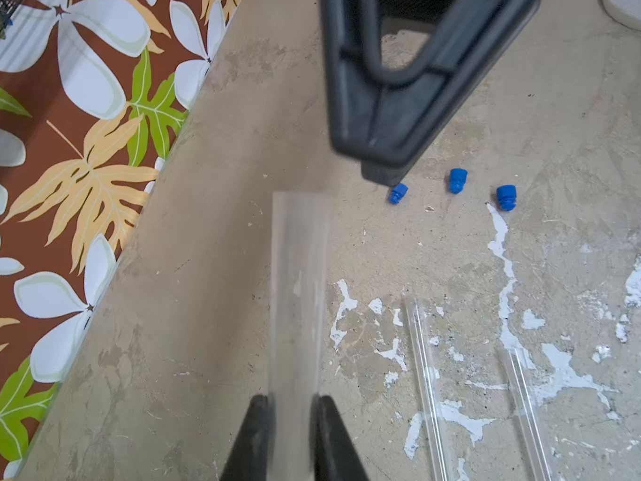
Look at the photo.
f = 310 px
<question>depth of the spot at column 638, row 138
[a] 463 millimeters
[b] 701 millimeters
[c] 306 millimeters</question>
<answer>c</answer>
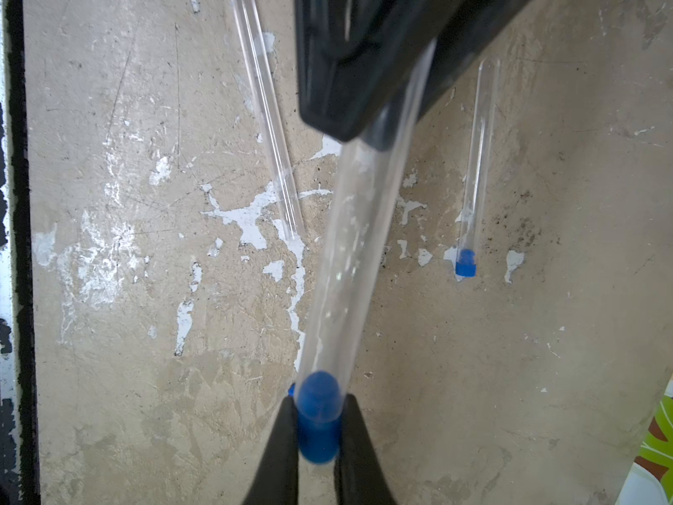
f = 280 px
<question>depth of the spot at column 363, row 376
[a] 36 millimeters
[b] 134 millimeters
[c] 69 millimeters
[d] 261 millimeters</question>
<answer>d</answer>
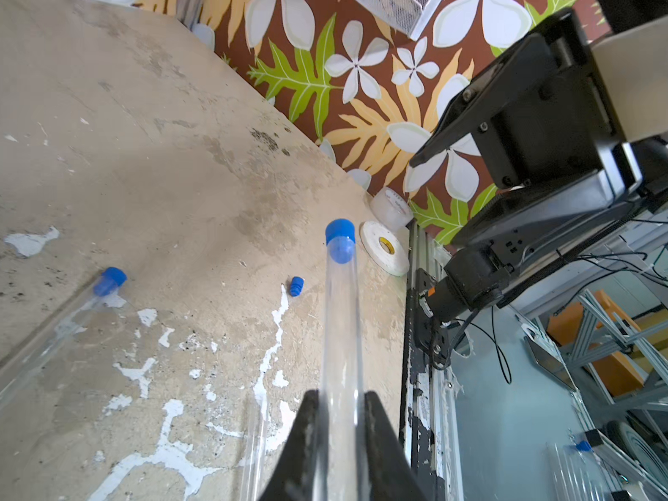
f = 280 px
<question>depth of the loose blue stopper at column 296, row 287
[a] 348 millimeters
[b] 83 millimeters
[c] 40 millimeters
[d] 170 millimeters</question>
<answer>a</answer>
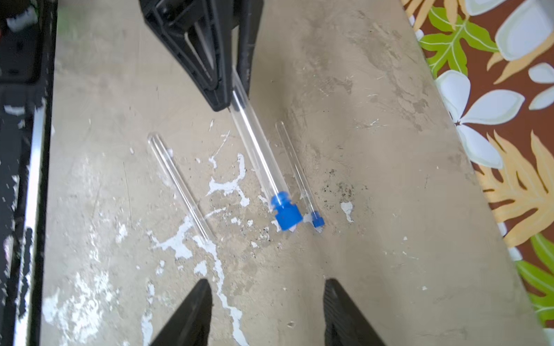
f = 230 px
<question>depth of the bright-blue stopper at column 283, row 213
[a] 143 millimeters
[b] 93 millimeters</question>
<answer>a</answer>
